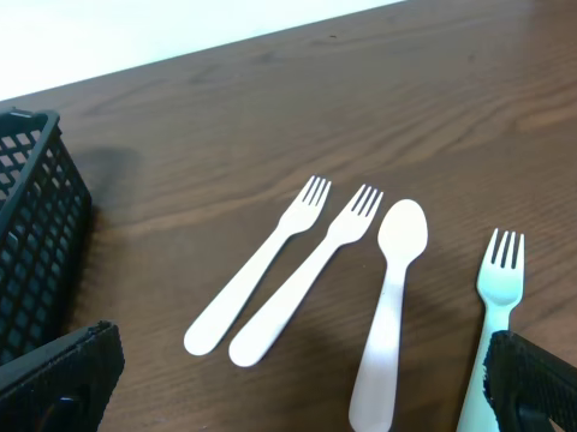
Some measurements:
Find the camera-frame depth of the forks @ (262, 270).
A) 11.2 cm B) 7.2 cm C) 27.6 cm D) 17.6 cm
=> C
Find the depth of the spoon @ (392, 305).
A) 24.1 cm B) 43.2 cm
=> A
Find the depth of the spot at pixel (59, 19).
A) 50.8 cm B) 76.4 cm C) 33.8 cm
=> A
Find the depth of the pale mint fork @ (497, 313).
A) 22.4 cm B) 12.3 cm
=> A
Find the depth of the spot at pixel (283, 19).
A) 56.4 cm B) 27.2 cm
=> A
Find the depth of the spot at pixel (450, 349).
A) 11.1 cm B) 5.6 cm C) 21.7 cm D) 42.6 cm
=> C
